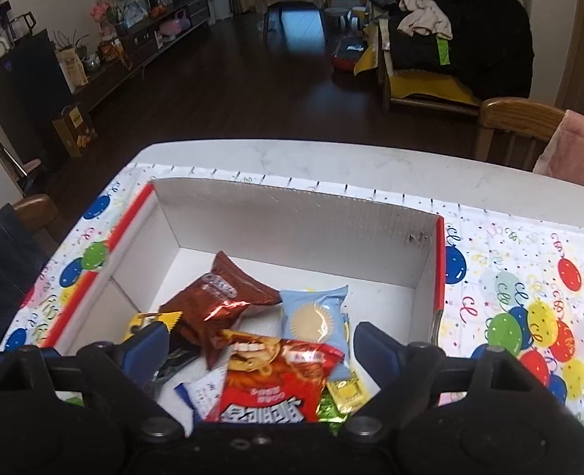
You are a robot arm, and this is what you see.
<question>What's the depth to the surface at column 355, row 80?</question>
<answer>Approximately 221.3 centimetres.</answer>
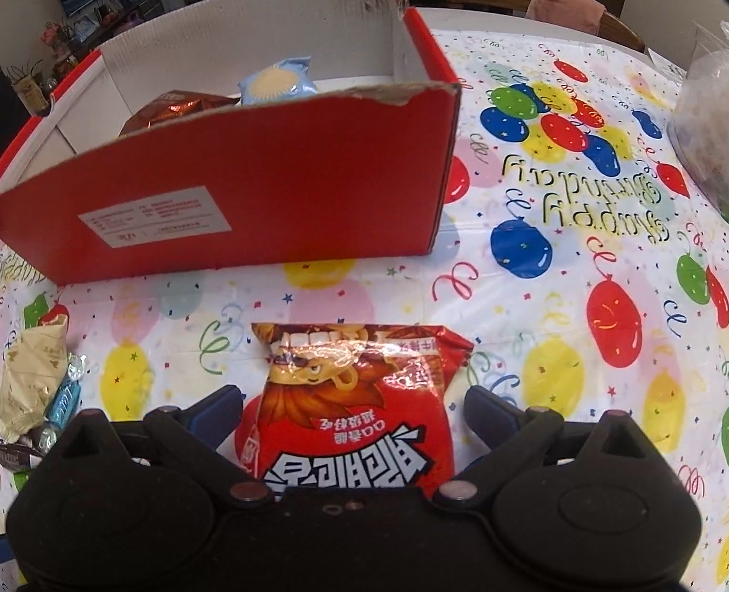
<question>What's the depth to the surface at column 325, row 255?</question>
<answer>Approximately 19.0 centimetres.</answer>
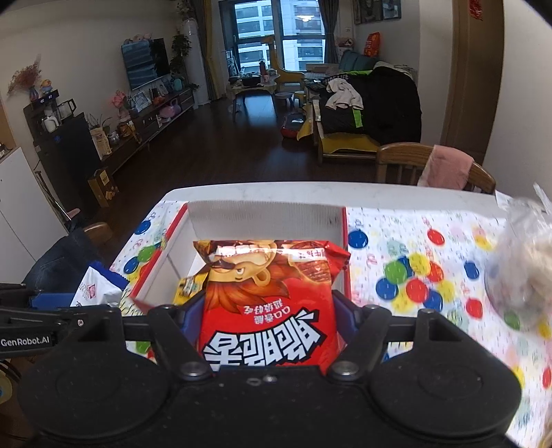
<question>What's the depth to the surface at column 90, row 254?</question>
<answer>Approximately 56.5 centimetres.</answer>
